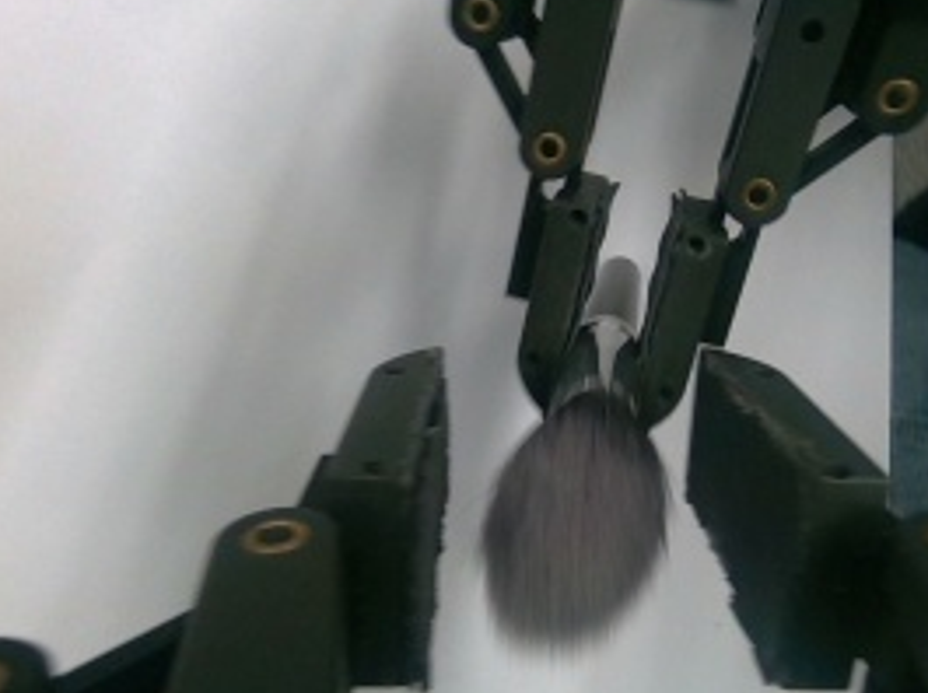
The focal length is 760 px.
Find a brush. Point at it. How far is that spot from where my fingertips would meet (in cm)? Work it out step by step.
Where the fingertips would meet: at (569, 415), depth ≈ 11.4 cm
Brush: at (572, 523), depth ≈ 12.1 cm
Forward = object depth − fingertip depth = 12.1 − 11.4 = 0.7 cm
Right of the fingertips ≈ 0.1 cm
Down from the fingertips ≈ 1.8 cm
Straight-line distance = √(forward² + right² + down²) = √(0.7² + 0.1² + 1.8²) = 1.9 cm
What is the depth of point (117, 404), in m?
0.207
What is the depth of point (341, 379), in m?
0.213
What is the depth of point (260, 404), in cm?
21.0
